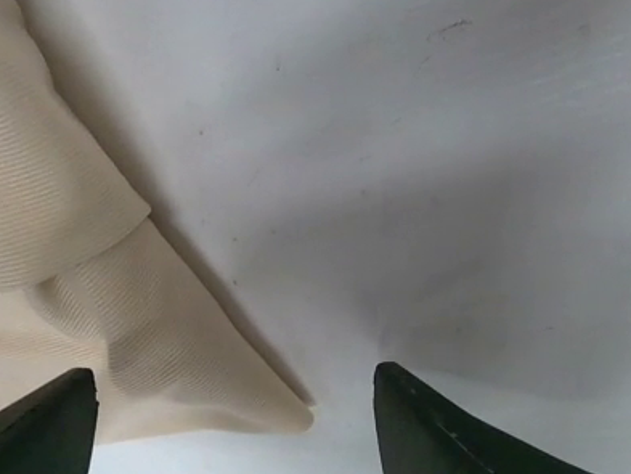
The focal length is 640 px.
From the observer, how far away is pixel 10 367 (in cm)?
18.6

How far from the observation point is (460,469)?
0.084 m

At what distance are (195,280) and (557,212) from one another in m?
0.086

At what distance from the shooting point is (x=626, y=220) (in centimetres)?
11.6

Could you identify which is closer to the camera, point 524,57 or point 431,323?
point 524,57

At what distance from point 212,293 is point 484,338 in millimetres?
69

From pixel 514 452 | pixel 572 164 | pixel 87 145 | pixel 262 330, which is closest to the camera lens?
pixel 514 452

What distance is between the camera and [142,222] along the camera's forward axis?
0.151 metres

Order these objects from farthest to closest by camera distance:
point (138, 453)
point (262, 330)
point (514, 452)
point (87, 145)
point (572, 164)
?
point (138, 453), point (262, 330), point (87, 145), point (572, 164), point (514, 452)

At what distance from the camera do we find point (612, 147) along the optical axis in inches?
4.35

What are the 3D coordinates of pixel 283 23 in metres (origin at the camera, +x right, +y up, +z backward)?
(-0.006, 0.039, -0.121)

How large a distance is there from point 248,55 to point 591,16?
60 millimetres

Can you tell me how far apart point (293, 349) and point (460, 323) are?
45 millimetres

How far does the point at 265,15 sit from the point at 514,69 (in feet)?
0.150

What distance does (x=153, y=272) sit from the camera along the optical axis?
14.9 centimetres

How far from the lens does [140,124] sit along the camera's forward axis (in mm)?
146

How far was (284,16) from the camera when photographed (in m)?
0.120

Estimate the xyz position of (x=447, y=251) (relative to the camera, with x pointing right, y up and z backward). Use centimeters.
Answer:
(2.7, -0.3, -13.2)

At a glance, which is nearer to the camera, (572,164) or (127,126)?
(572,164)

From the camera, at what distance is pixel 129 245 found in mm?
145

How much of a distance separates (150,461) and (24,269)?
121 millimetres

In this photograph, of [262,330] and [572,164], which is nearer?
[572,164]

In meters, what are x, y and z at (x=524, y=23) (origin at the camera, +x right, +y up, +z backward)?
(0.033, 0.033, -0.106)
